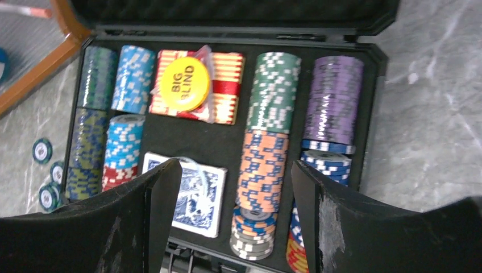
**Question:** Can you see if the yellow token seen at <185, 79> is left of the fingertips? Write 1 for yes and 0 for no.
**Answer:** 1

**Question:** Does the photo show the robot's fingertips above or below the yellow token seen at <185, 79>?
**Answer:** below

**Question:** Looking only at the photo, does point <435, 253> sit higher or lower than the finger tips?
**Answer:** lower

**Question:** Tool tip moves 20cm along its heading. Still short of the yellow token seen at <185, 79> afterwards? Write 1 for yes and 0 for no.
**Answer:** 0

